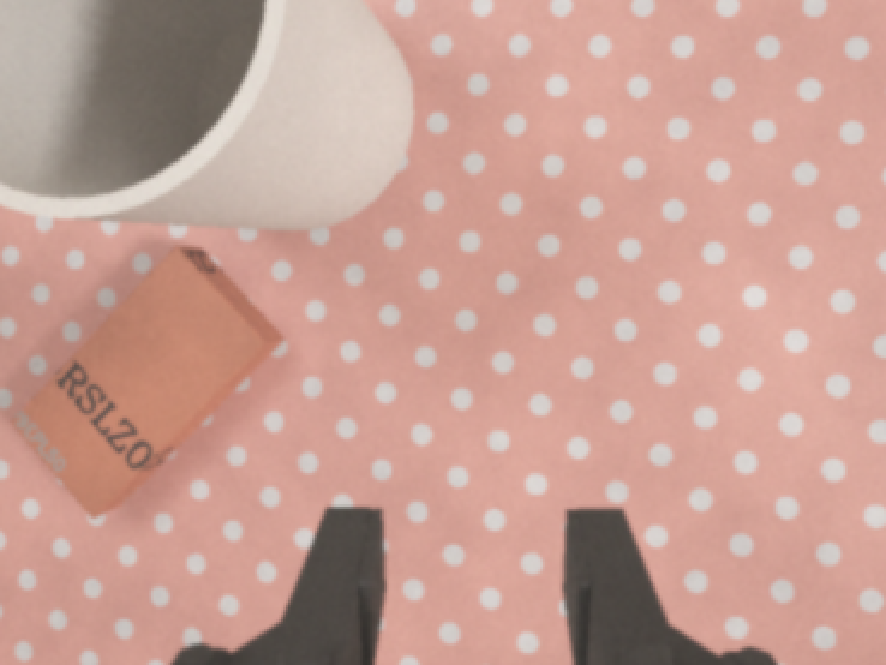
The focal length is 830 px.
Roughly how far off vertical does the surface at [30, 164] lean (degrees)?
1

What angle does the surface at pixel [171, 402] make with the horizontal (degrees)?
0

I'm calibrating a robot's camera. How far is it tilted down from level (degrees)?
78

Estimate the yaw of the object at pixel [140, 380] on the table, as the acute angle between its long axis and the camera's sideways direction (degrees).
44

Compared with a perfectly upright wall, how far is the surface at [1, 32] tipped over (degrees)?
2

